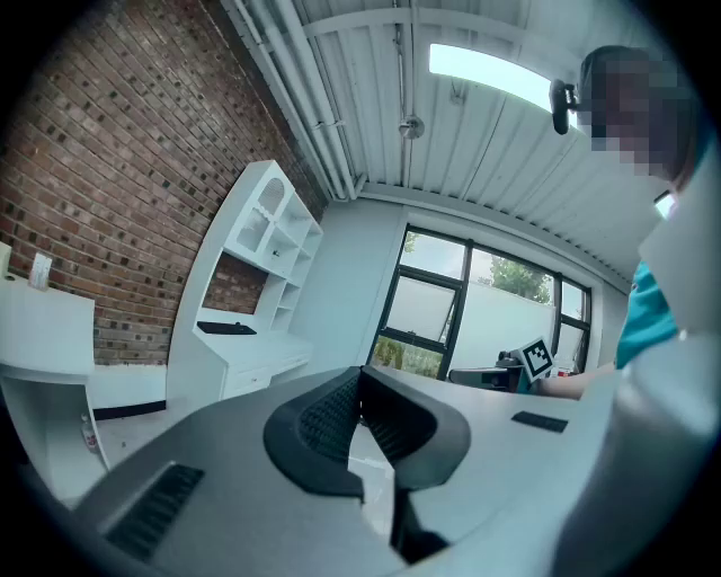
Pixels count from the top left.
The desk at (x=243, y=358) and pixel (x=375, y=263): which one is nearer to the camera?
the desk at (x=243, y=358)

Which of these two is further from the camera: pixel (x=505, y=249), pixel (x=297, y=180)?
pixel (x=505, y=249)

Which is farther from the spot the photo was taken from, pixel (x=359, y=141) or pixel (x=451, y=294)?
pixel (x=451, y=294)

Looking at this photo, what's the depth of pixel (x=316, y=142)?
1.37 m

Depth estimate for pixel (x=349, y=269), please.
2.05 m

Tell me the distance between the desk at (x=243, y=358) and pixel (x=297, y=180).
1.75 m

